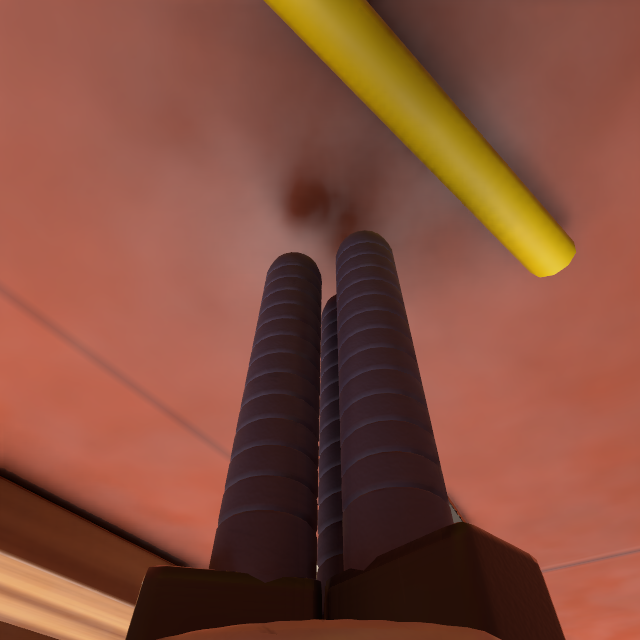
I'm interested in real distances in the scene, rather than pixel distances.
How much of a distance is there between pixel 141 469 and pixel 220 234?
161 millimetres

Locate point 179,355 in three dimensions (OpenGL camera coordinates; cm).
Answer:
(-6.1, -1.5, -18.7)

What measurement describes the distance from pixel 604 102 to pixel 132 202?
146mm

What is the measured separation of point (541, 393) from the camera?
7.90 inches

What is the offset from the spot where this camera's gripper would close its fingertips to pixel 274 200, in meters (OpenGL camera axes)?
(-0.020, 0.024, -0.002)

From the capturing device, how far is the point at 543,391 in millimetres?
200

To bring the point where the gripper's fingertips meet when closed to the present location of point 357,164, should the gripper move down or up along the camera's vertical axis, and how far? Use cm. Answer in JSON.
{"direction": "up", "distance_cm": 3.3}

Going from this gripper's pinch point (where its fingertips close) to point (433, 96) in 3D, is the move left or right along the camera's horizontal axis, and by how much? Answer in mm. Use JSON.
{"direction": "right", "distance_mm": 24}

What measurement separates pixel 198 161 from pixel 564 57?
10.7cm

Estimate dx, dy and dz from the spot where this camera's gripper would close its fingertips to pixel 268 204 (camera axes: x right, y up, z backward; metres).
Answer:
(-0.022, 0.023, -0.003)

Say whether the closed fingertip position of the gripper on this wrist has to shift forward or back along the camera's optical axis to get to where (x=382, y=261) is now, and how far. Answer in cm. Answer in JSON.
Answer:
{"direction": "back", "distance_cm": 2.8}

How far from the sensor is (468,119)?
0.389 ft

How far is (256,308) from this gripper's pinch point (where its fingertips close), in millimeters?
44

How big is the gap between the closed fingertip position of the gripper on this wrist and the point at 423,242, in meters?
0.04

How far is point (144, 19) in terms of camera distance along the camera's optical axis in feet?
0.37

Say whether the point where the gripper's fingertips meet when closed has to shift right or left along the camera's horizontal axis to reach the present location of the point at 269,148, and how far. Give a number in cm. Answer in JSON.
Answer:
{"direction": "left", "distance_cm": 2.0}

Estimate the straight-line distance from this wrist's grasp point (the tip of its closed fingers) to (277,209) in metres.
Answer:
0.03

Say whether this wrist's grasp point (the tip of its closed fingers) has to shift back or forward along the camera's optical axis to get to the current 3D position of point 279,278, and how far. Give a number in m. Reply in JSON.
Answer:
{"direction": "back", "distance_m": 0.021}

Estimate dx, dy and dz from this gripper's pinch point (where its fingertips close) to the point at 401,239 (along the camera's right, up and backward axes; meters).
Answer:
(0.024, 0.012, -0.011)

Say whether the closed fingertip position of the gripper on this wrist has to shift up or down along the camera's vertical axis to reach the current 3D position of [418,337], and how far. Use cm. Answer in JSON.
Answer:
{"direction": "down", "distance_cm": 2.3}
